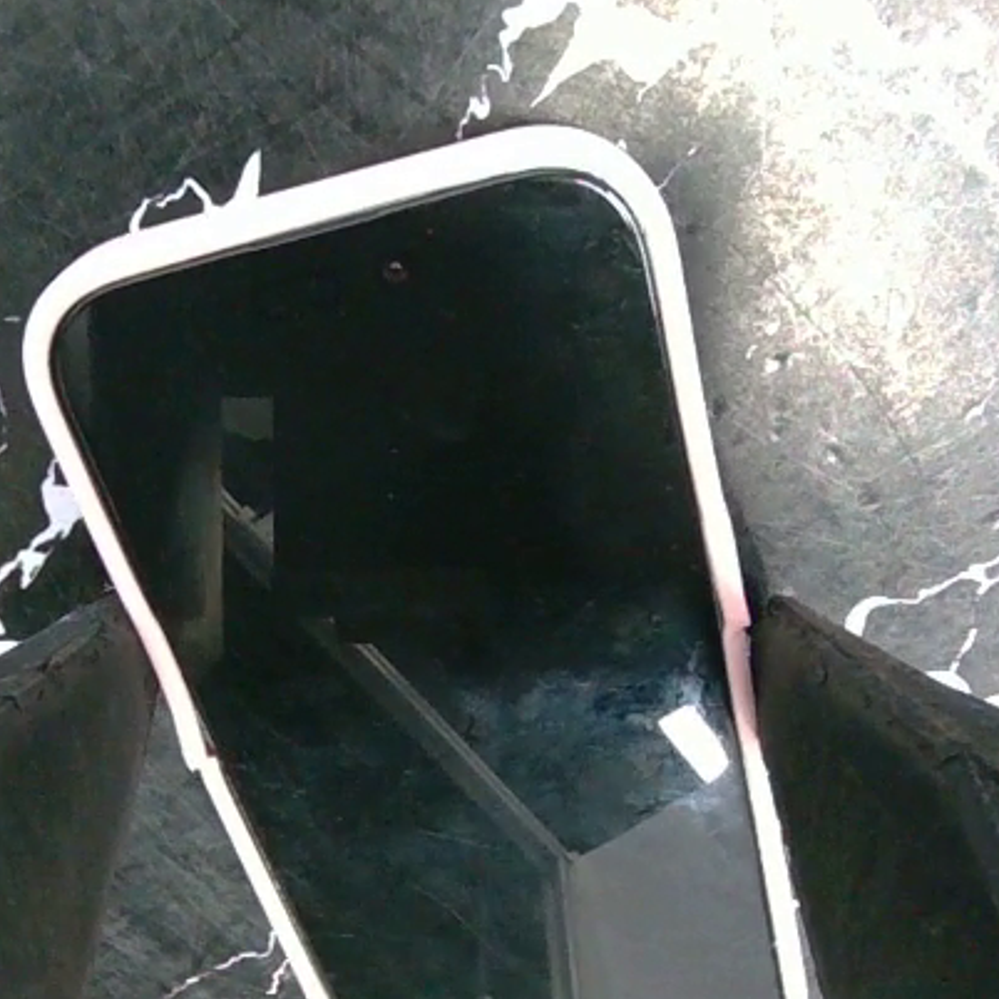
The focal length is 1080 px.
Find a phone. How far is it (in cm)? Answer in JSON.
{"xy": [364, 381], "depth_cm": 13.3}
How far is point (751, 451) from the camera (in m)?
0.140
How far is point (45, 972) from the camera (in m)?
0.112
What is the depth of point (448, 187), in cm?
12.5
